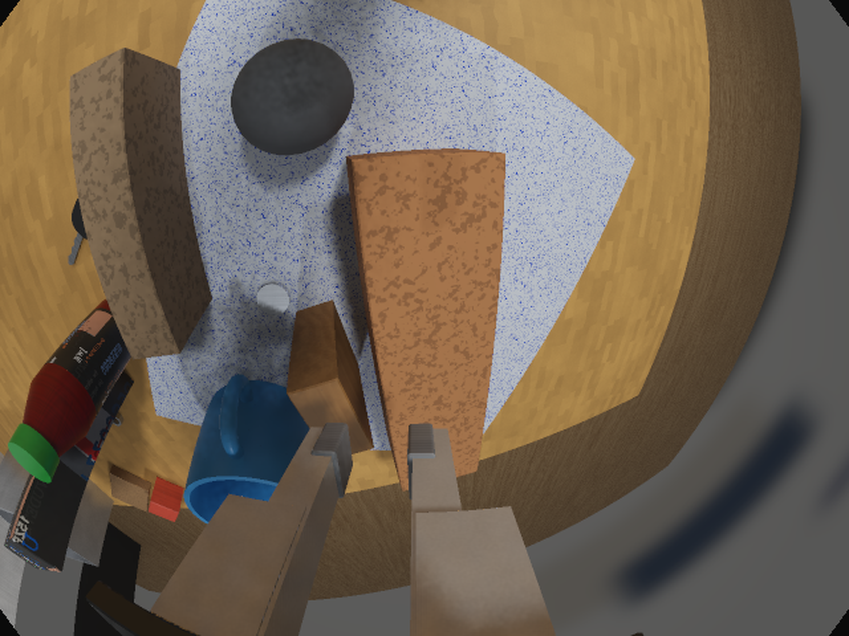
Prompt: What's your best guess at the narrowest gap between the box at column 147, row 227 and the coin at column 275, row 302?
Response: 31 mm

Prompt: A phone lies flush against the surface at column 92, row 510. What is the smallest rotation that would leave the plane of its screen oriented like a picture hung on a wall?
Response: 0 deg

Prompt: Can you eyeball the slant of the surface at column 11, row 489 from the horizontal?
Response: 90 deg

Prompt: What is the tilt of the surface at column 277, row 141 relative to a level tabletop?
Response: 53 deg

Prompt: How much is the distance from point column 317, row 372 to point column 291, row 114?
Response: 112 mm

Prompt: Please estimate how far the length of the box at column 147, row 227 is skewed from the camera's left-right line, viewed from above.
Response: 89 deg

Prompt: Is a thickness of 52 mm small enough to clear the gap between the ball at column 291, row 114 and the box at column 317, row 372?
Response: yep

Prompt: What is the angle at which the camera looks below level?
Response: 55 deg

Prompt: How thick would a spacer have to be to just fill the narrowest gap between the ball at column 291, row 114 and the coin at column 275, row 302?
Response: 82 mm

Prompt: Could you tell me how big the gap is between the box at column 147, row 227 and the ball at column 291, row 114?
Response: 41 mm

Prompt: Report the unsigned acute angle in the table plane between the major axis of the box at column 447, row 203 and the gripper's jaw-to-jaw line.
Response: 88 deg

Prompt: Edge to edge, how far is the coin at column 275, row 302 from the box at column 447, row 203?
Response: 47 mm

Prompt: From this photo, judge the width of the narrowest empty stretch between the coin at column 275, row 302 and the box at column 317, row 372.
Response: 6 mm

